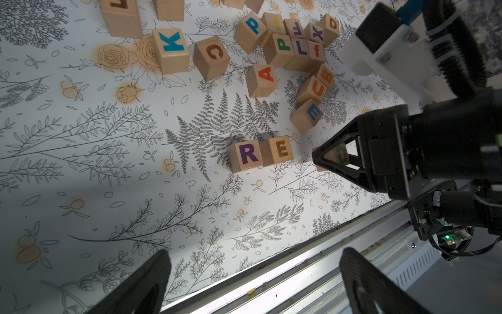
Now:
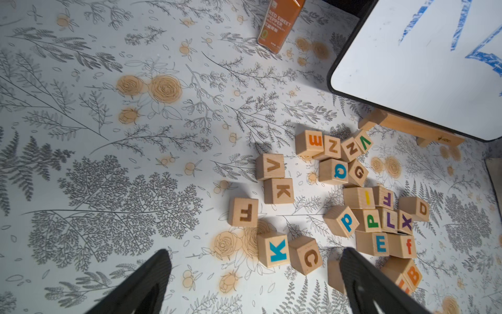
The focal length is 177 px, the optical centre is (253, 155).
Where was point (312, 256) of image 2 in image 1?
[216, 50]
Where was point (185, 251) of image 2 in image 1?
[56, 62]
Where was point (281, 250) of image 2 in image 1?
[176, 42]
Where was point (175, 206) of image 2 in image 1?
[24, 12]
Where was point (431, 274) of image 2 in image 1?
[351, 91]
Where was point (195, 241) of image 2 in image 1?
[69, 51]
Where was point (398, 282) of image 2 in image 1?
[312, 83]
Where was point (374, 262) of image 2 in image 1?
[295, 80]
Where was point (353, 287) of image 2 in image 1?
on the gripper
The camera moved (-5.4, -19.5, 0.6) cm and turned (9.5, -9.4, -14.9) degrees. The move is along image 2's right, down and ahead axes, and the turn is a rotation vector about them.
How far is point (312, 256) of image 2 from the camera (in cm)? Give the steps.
In image 1: (216, 50)
Lens distortion: small, but non-square pixels can throw off triangulation
Estimated depth ≈ 21.4 cm
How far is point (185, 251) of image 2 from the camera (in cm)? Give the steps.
In image 1: (56, 62)
Lens distortion: small, but non-square pixels can throw off triangulation
Estimated depth ≈ 20.1 cm
